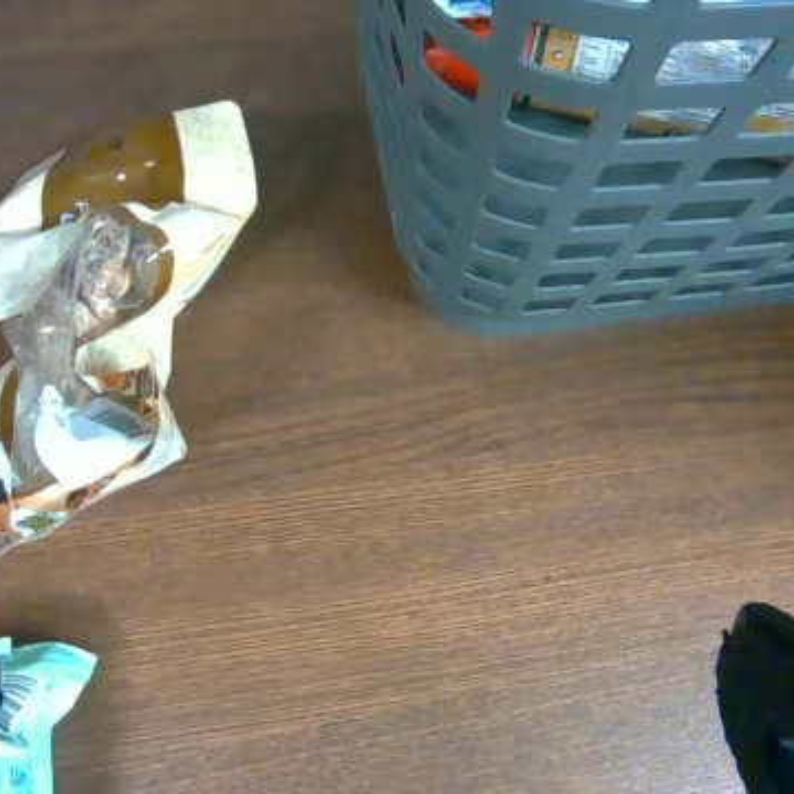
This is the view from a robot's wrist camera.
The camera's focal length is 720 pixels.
### From the camera's view, to sweep the tan snack packet at pixel <104, 239> away from the gripper, do you sweep to the left?
(A) yes
(B) no
A

### Which way does the green snack bag at pixel <47, 671> travel if it's shoved outward, away from the photo's middle, right or left?
(A) right
(B) left
B

